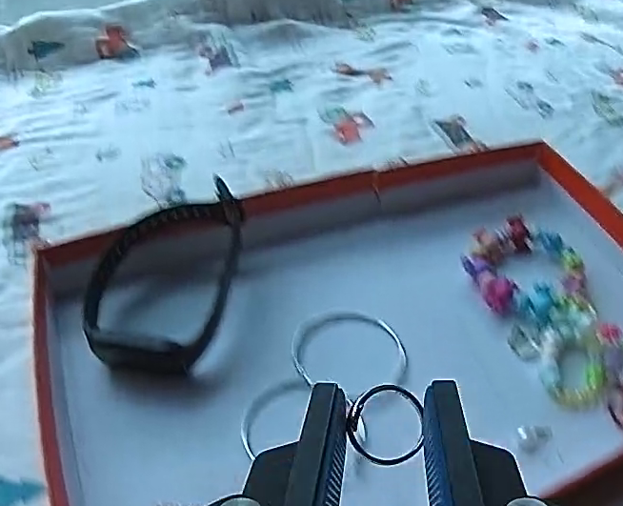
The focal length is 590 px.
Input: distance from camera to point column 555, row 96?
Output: 43.8 cm
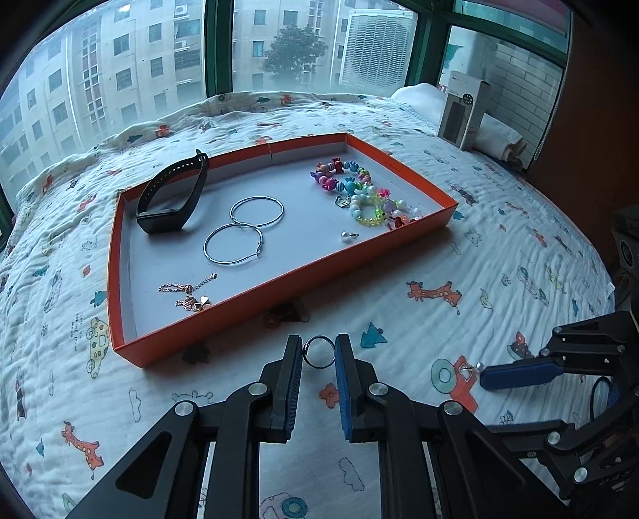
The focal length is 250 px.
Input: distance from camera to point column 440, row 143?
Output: 42.0 cm
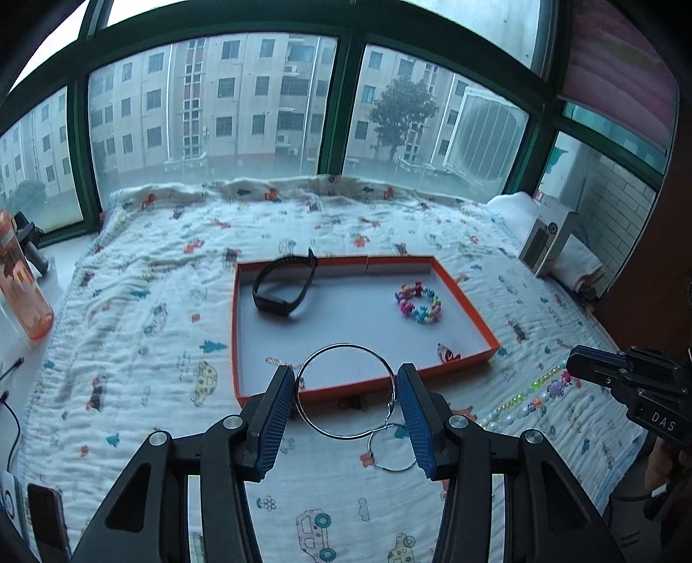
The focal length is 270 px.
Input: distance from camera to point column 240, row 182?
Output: 49.1 cm
